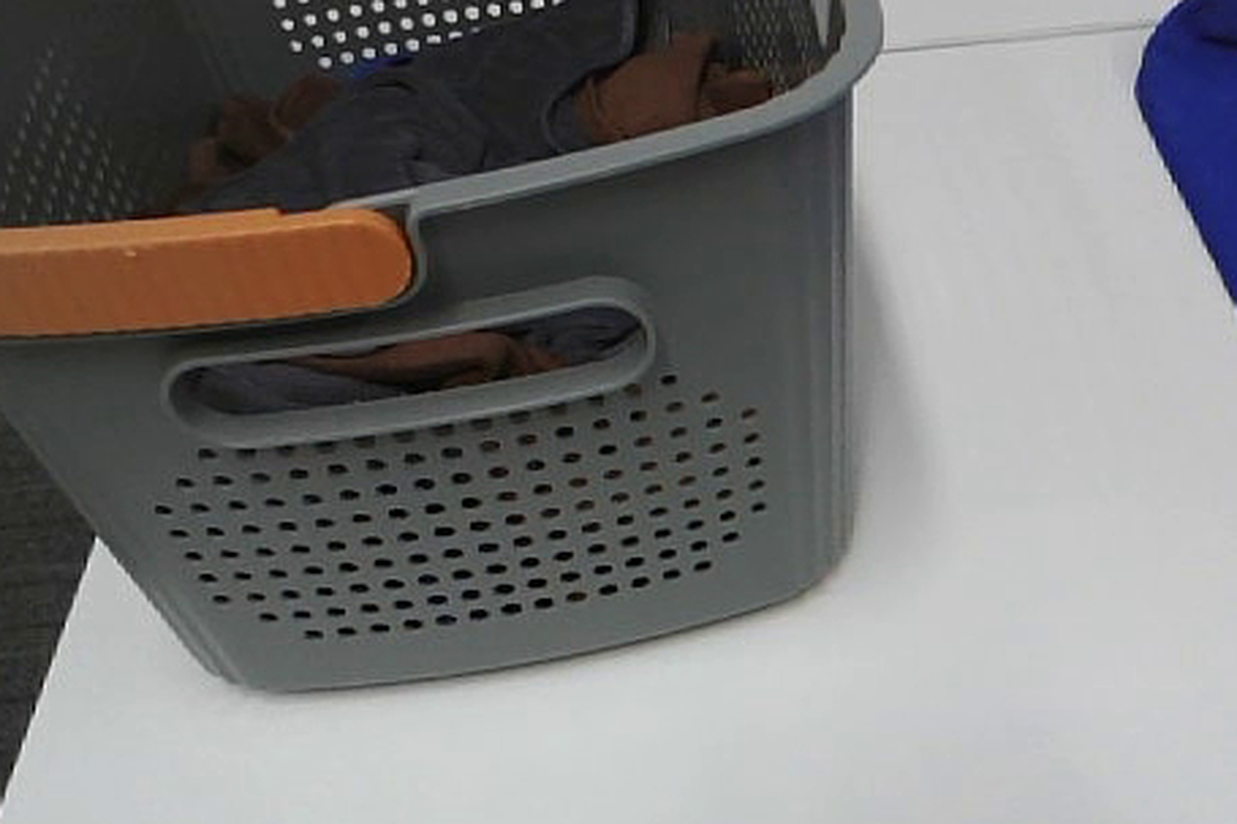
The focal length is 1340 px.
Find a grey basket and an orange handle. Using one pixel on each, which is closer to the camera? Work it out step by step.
Grey basket: at (490, 512), depth ≈ 38.6 cm
Orange handle: at (164, 265), depth ≈ 29.7 cm
Comparison: 29.7 < 38.6
Answer: orange handle
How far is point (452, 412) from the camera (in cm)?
35.0
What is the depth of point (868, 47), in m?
0.323
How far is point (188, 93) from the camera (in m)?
0.576
